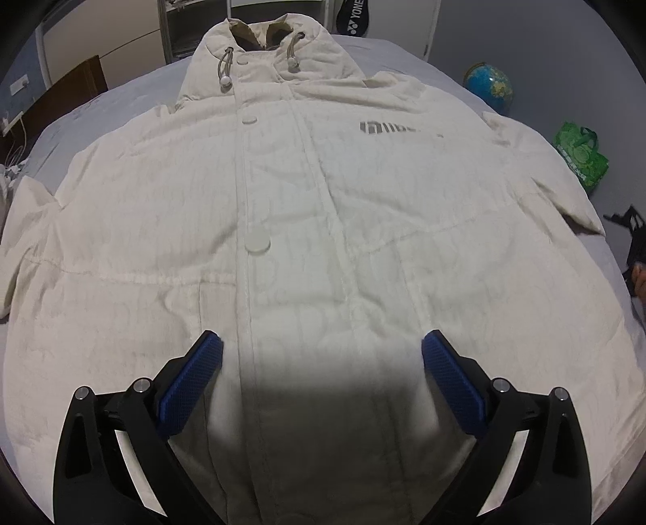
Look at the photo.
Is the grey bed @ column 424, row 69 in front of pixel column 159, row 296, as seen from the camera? No
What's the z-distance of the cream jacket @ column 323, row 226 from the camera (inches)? Approximately 5.4 inches.
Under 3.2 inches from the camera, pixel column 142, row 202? No
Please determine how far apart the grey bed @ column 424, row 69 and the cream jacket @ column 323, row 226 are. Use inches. Straight line: 24.9 inches.
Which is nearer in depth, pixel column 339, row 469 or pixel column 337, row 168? Pixel column 339, row 469 is the nearer one.
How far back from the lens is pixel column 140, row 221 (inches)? It's roughly 5.5 inches from the lens.
